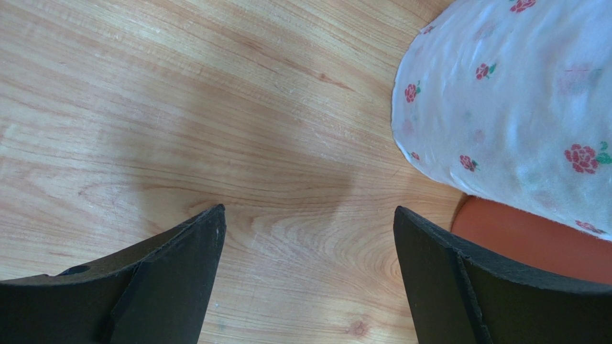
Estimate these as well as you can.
So how far away from us is the surface at (x=399, y=306) in this picture? -> 0.209 metres
The surface at (x=229, y=287) and the surface at (x=68, y=279): which one is nearer to the camera? -> the surface at (x=68, y=279)
The surface at (x=399, y=306) to the surface at (x=296, y=298), how far? -> 0.077 metres
Say the depth of the surface at (x=230, y=52). -> 0.138 metres
which of the surface at (x=374, y=248) and the surface at (x=459, y=329) does the camera see from farther away -> the surface at (x=374, y=248)
